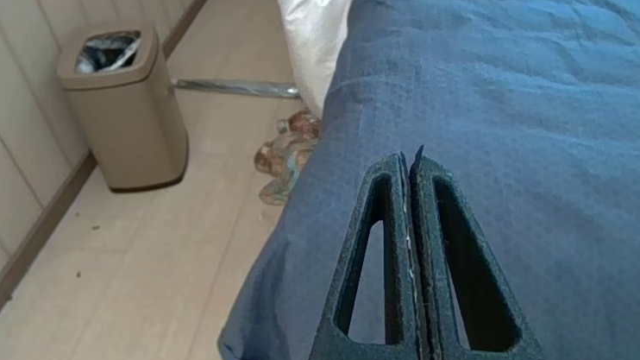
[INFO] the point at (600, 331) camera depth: 324 millimeters
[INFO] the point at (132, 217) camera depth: 1111 millimeters
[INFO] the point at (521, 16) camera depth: 500 millimeters
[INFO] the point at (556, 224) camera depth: 344 millimeters
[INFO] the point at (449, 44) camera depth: 473 millimeters
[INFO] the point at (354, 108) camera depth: 441 millimeters
